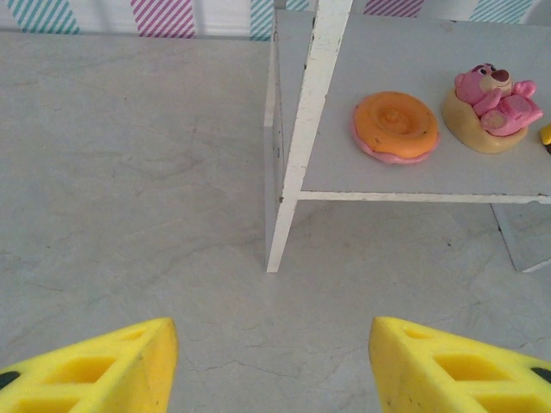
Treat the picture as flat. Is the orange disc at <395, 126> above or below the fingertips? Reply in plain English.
The orange disc at <395, 126> appears above the fingertips in the picture.
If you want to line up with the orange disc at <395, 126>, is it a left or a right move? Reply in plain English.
The orange disc at <395, 126> is positioned to the gripper's right.
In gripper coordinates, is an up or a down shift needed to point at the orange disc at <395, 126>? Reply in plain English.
For pointing at the orange disc at <395, 126>, the required vertical shift in gripper coordinates is up.
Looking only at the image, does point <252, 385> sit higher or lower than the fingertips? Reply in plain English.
Point <252, 385> is lower in the image.
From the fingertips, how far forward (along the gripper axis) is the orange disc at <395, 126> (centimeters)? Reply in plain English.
Depth-wise, along the approach, the orange disc at <395, 126> lies in front of the fingers by 16.2 centimeters.
